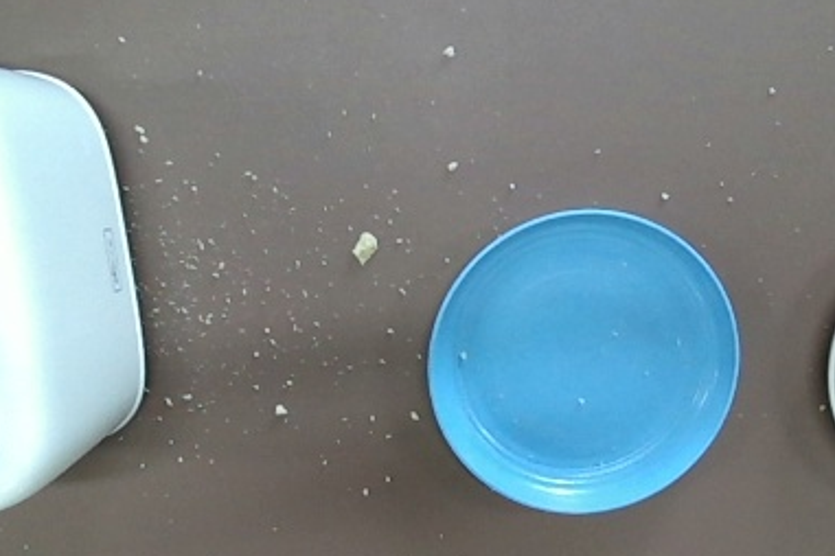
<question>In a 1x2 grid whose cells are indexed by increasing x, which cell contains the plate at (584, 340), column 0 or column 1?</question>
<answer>column 1</answer>
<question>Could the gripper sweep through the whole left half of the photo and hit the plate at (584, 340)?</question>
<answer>no</answer>
